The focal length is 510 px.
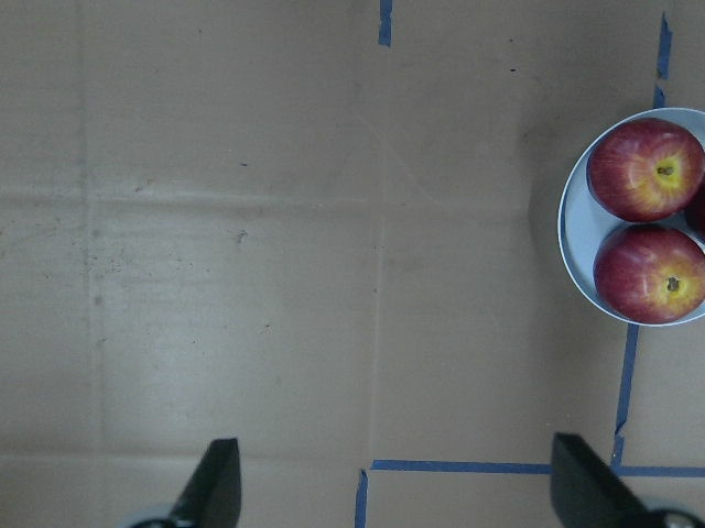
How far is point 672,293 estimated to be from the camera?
0.384 m

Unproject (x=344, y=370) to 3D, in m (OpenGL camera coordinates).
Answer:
(-0.009, -0.093, -0.456)

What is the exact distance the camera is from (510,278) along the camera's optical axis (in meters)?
0.447

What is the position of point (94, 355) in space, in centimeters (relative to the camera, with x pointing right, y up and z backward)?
(-22.8, -7.9, -44.9)

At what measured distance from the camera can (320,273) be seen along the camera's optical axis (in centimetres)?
44.3

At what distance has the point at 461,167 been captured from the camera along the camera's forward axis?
1.420 feet

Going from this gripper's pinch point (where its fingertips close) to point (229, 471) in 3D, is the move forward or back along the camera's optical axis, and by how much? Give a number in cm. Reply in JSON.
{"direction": "back", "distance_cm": 2.6}

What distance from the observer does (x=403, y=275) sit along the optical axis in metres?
0.445

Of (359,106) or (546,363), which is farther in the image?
(546,363)

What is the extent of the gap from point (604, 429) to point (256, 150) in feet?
1.313

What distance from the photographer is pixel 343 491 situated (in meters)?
0.473

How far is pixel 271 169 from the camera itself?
43.0 cm

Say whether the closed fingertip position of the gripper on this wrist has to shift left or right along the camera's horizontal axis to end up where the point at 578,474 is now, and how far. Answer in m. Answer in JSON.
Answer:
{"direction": "right", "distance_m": 0.044}

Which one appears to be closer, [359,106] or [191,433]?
[359,106]

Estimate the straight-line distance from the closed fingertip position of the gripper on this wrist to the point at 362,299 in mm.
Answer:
288

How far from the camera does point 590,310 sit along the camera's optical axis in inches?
17.80

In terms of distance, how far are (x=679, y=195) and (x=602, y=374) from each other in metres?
0.175

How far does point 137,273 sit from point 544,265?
13.89 inches

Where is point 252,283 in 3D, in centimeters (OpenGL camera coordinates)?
(-8.8, -1.5, -44.3)

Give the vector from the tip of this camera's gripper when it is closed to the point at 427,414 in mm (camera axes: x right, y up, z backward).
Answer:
(55, -77, -303)

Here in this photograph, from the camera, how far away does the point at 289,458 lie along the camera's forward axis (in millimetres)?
467

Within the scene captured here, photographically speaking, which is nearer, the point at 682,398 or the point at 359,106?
the point at 359,106

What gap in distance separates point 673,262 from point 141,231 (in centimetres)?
42.4

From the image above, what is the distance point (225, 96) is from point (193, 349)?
21.8 centimetres

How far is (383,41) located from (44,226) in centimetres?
32.4
